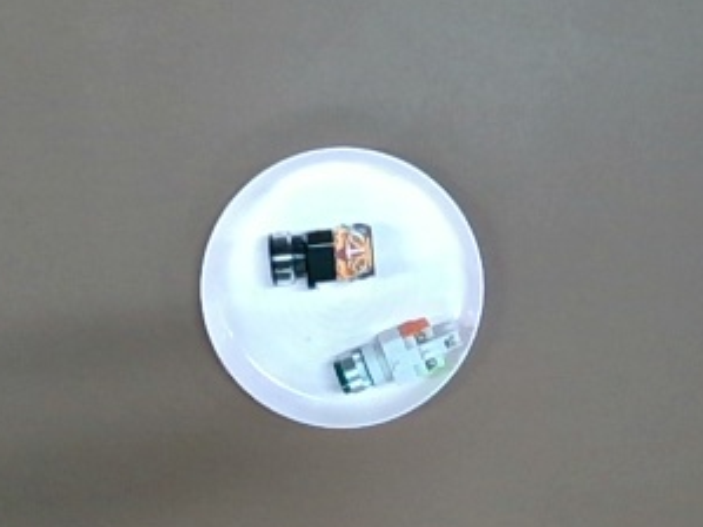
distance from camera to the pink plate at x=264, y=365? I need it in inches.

24.0 inches.

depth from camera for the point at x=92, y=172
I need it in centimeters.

59.9 centimeters.

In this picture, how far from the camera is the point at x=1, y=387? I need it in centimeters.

61.2 centimeters.

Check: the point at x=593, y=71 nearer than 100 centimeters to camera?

Yes.

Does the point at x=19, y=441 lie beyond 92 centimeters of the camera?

No.

